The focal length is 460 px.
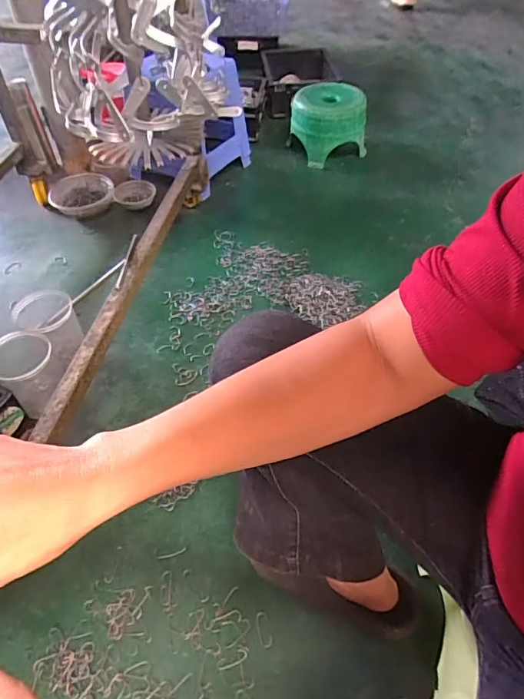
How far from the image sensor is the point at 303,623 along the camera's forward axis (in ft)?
2.052

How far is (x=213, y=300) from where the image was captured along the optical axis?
1037 mm

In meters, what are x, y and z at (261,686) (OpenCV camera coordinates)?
(0.000, 0.425, 0.581)

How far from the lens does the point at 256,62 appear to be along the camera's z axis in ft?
6.622

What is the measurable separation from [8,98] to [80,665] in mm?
1214

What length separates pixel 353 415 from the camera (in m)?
0.322

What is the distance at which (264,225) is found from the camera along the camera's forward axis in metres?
1.228

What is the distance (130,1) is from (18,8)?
475mm

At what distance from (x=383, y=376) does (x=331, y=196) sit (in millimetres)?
1100

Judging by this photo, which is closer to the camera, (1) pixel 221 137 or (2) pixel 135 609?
(2) pixel 135 609

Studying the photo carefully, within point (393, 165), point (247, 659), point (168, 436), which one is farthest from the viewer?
point (393, 165)

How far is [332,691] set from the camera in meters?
0.580

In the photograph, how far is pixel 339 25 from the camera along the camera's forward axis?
227.3 cm

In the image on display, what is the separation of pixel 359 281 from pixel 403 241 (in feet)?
0.637

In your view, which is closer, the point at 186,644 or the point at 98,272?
the point at 186,644

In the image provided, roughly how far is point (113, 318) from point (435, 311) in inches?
24.56

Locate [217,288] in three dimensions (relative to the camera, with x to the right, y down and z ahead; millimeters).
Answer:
(-104, -141, 1066)

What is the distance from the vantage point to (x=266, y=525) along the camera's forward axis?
55.1 centimetres

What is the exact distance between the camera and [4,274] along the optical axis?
1119mm

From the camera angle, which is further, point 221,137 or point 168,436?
point 221,137

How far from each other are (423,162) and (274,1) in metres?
1.044

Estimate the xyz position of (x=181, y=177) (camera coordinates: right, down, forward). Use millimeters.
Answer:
(-186, -397, 1068)

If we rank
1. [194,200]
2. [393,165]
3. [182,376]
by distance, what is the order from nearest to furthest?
[182,376], [194,200], [393,165]
